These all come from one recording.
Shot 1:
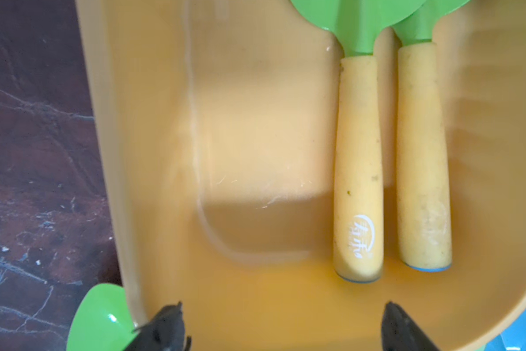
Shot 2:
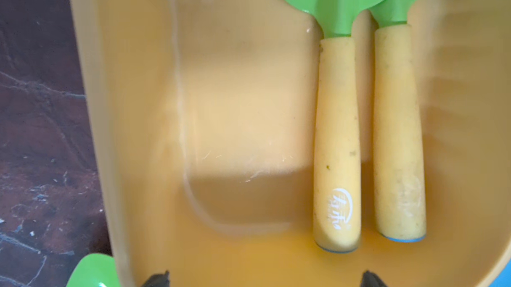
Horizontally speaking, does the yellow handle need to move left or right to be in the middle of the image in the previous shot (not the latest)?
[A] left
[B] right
A
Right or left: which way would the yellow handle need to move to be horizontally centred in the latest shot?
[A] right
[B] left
B
